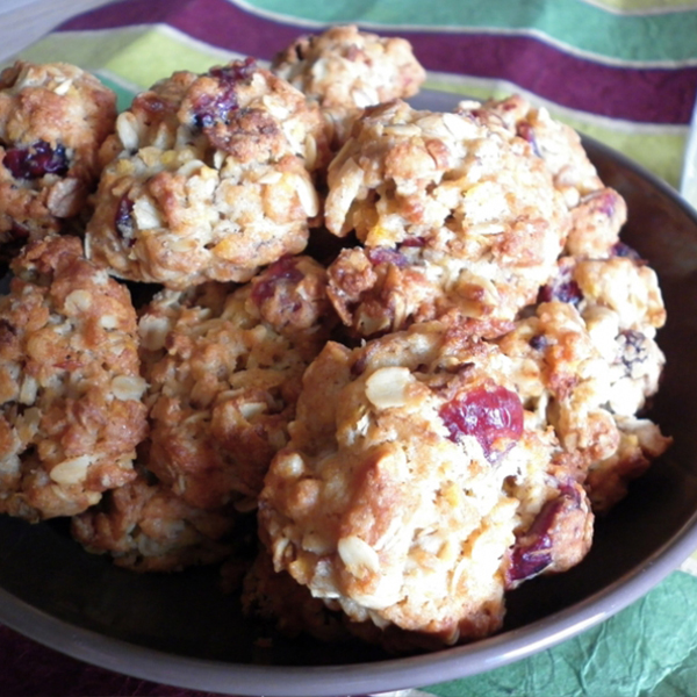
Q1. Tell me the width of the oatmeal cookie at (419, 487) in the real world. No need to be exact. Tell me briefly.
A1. 0.05m

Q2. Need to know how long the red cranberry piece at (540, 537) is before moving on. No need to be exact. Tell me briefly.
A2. Best guess, 0.02m.

